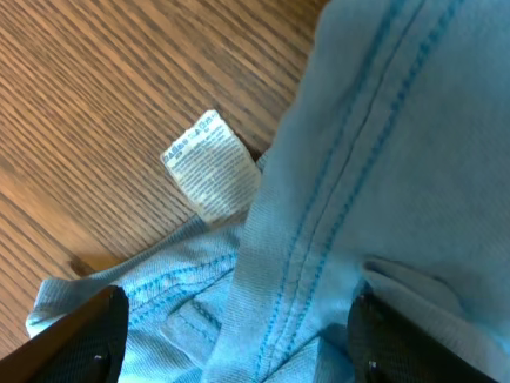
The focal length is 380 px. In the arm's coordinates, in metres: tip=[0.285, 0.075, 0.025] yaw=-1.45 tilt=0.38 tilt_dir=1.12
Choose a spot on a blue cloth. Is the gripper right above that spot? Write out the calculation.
Blue cloth: pixel (436, 199)
Where the gripper would land: (256, 276)
Error right in the image ≈ 0.045 m
Error up in the image ≈ 0.027 m
Image right, in the arm's axes = (cos(yaw), sin(yaw)) = (cos(-1.45), sin(-1.45)) = (0.121, -0.993)
Image up, in the arm's axes = (-sin(yaw), cos(yaw)) = (0.993, 0.121)
Move = error right · image right + error up · image up = 0.045 · (0.121, -0.993) + 0.027 · (0.993, 0.121) = (0.032, -0.041) m
New position = tip + move = (0.285, 0.075) + (0.032, -0.041) = (0.317, 0.034) m
Length of the move = √(0.032² + (-0.041)²) = 0.052 m
Lined up (within 0.02 m)? 0.052 ≥ 0.02, so no
